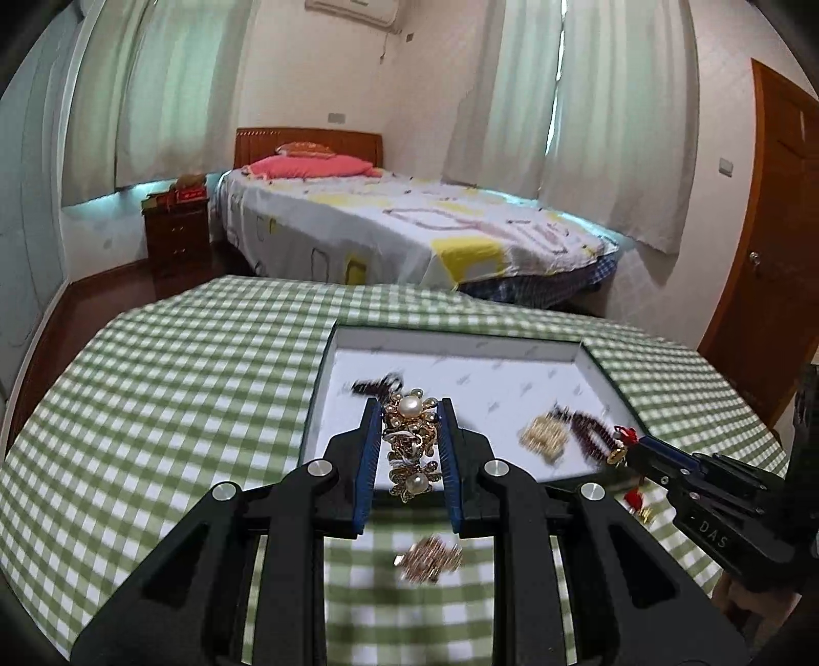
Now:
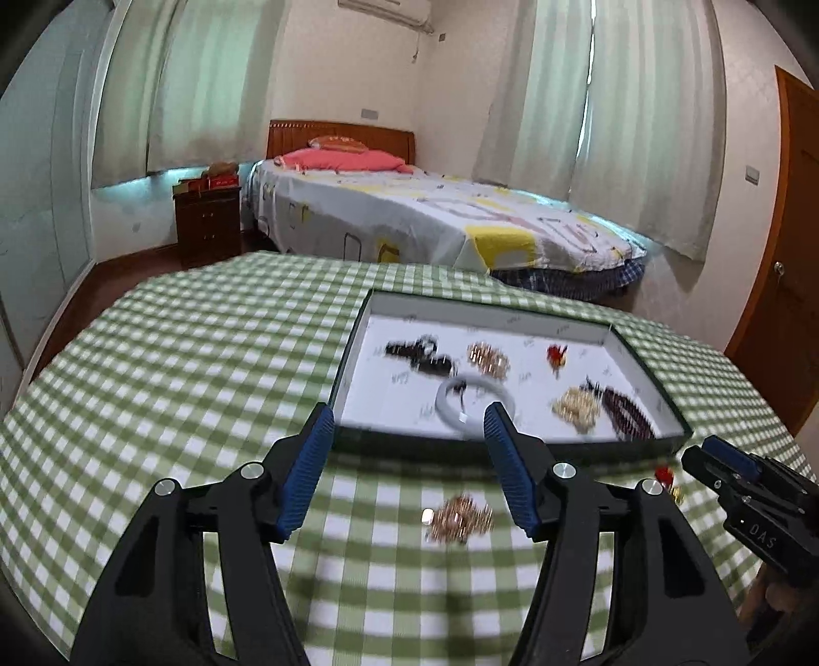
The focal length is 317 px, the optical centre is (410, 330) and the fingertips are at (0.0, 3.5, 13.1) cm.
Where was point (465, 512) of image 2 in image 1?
[435, 553]
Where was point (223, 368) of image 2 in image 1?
[207, 398]
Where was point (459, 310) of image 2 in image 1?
[426, 339]
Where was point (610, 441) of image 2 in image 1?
[584, 474]
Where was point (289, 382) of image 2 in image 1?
[261, 429]
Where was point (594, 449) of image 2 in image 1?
[566, 481]
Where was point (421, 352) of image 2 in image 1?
[386, 390]
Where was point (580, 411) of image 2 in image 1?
[548, 440]
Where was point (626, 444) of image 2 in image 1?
[598, 474]
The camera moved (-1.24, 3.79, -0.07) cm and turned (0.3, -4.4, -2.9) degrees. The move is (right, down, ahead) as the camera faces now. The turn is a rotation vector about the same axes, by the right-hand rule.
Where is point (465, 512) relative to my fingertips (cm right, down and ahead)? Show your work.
Same point in image 1: (435, 553)
Lens distortion: too large to triangulate
Estimated depth: about 17.3 cm
Right of the camera: about 3.4 cm
Down from the camera: about 11.4 cm
From the fingertips = (right, down, depth) - fingertips = (3.4, 11.4, 17.3) - (0.0, 3.5, 13.1) = (3.4, 7.9, 4.2) cm
If I closed now, would that point be between the fingertips? no
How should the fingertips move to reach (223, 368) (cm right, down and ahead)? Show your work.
Same point in image 1: (207, 398)
Lens distortion: too large to triangulate
Estimated depth: about 25.9 cm
Right of the camera: about -17.6 cm
Down from the camera: about 3.5 cm
From the fingertips = (right, down, depth) - fingertips = (-17.6, 3.5, 25.9) - (0.0, 3.5, 13.1) = (-17.6, 0.0, 12.8) cm
If I closed now, would that point be between the fingertips? no
